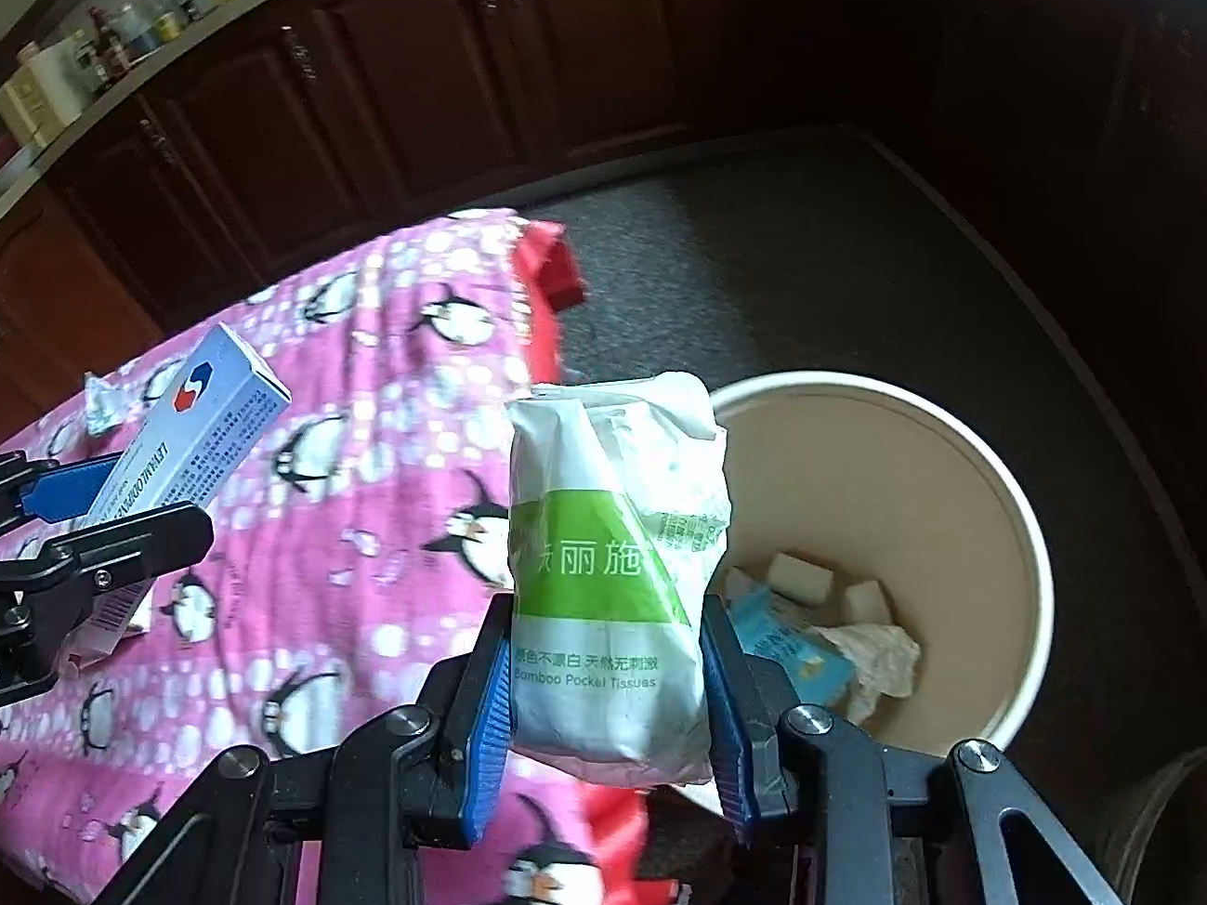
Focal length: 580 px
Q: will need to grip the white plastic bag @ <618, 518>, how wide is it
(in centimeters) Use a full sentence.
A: Measured across, the white plastic bag @ <618, 518> comes to 3.6 centimeters.
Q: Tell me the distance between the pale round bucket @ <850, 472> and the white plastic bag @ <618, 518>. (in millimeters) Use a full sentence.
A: The Euclidean distance from the pale round bucket @ <850, 472> to the white plastic bag @ <618, 518> measures 333 millimeters.
